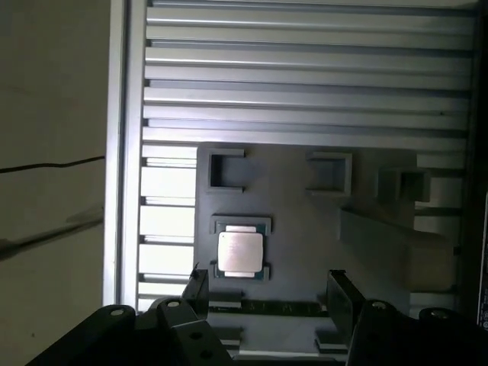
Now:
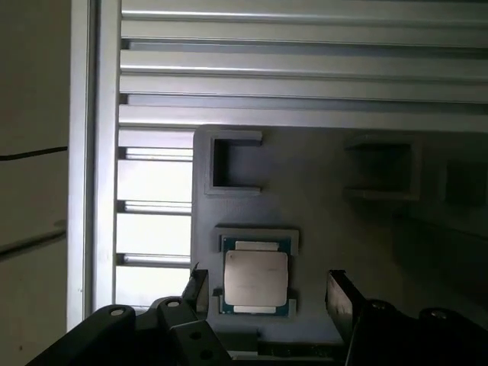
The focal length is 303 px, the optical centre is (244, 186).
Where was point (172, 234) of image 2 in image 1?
[181, 220]
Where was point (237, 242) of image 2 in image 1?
[227, 226]
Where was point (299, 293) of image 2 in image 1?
[272, 263]
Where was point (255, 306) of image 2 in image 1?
[240, 272]
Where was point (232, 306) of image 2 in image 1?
[223, 271]
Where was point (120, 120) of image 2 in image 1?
[143, 138]
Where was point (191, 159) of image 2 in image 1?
[194, 167]
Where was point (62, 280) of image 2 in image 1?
[72, 272]
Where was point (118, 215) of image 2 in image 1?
[141, 207]
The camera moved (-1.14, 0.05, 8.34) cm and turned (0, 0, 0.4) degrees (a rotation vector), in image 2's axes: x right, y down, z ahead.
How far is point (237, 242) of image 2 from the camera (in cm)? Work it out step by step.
Same point in image 1: (227, 226)
Lens distortion: small
Corrected for the turn = (227, 226) rotated by (0, 0, -0.4) degrees = (227, 226)
Shift in y = 226 - 242 = -16 px
Pixels from centre = 226 - 186 = 40 px
Depth = (focal length * move down - pixels from centre * move ahead) / shift = (303 * 0.05 - 40 * 8.34) / (-16) = (15.15 - 333.6) / (-16) = -318.45 / (-16) = 19.9 cm
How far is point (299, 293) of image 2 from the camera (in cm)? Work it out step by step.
Same point in image 1: (272, 263)
Lens distortion: small
Corrected for the turn = (272, 263) rotated by (0, 0, -0.4) degrees = (273, 263)
Shift in y = 263 - 293 = -30 px
Pixels from centre = 263 - 186 = 77 px
Depth = (focal length * move down - pixels from centre * move ahead) / shift = (303 * 0.05 - 77 * 8.34) / (-30) = (15.15 - 642.18) / (-30) = -627.03 / (-30) = 20.9 cm
